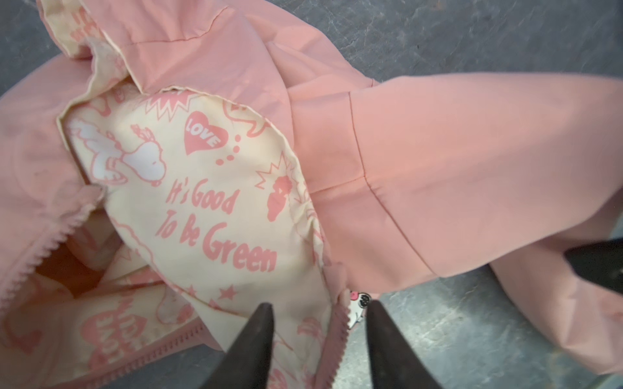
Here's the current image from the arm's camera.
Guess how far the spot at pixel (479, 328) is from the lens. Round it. 20 cm
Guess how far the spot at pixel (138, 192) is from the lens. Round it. 13 cm
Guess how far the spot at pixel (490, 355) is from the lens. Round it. 20 cm
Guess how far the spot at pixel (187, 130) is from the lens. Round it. 14 cm
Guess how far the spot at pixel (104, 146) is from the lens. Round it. 14 cm
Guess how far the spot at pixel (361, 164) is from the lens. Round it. 13 cm
